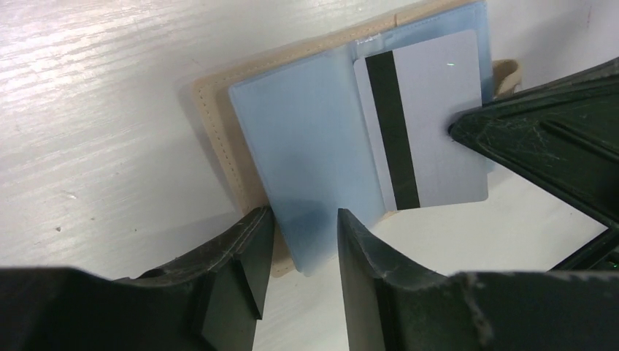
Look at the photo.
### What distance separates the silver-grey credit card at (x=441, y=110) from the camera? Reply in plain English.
From the viewpoint of this photo, the silver-grey credit card at (x=441, y=110) is 15.2 centimeters away.

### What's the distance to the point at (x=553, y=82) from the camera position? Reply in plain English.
The point at (x=553, y=82) has a depth from the camera of 13.7 centimeters.

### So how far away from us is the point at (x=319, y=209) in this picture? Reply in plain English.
The camera is separated from the point at (x=319, y=209) by 15.7 centimeters.

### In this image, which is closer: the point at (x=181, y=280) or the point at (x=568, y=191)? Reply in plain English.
In this photo, of the point at (x=181, y=280) and the point at (x=568, y=191), the one closer to the camera is the point at (x=181, y=280).

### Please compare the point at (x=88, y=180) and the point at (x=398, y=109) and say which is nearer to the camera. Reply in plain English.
Measured from the camera, the closer of the point at (x=88, y=180) and the point at (x=398, y=109) is the point at (x=88, y=180).

